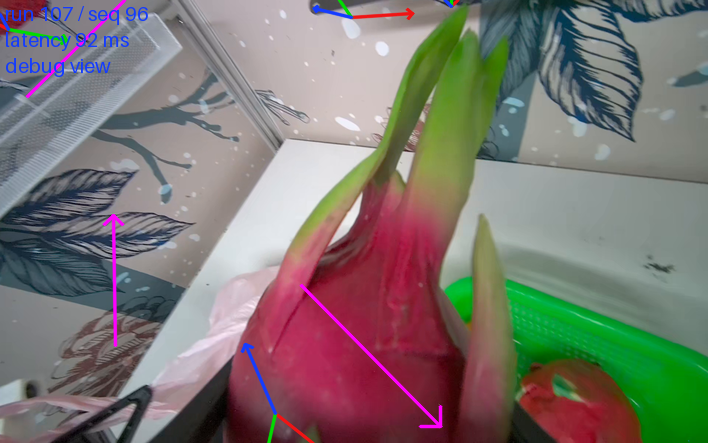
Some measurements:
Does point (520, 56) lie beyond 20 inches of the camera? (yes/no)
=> no
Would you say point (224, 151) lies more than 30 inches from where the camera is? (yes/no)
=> no
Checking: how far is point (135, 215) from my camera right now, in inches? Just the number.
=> 20.7
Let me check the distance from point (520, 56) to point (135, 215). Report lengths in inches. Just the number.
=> 29.6
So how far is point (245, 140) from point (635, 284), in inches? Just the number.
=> 32.6
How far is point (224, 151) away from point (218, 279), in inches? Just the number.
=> 12.3
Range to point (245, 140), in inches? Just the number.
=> 27.9
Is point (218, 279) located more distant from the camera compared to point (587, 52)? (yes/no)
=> yes
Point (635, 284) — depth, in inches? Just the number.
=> 12.8
